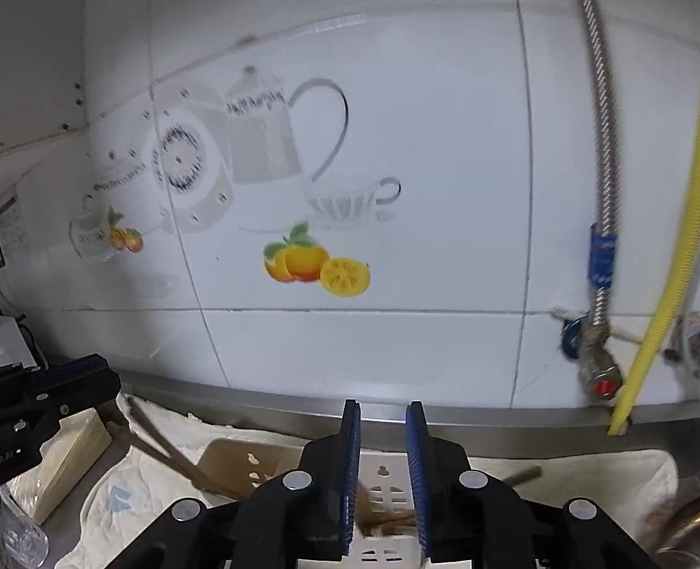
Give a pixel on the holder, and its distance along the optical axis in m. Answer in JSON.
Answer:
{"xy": [386, 554], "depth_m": 0.243}

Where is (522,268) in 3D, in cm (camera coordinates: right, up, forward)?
(13.7, 1.5, 26.7)

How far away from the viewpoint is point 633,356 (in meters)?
0.261

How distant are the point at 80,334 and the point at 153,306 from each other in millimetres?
252

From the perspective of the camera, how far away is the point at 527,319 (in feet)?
0.928

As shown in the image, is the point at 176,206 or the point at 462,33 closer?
the point at 462,33

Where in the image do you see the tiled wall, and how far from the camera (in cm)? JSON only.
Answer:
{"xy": [439, 69], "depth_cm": 22.3}

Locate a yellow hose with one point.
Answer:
(692, 204)

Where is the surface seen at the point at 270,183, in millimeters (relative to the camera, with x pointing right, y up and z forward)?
(-69, 87, 298)

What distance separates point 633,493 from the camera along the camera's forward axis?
0.258 m

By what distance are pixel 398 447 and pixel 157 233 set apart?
13.69 inches

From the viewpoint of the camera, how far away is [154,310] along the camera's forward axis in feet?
1.337

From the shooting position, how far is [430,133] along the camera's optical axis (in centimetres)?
24.6

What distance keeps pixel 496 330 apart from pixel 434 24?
0.845 ft

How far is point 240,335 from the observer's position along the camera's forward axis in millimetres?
381

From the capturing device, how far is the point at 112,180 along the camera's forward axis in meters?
0.343

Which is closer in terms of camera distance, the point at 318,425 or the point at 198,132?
the point at 198,132

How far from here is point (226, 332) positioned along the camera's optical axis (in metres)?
0.385

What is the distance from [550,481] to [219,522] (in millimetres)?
367

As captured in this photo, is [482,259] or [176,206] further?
[176,206]
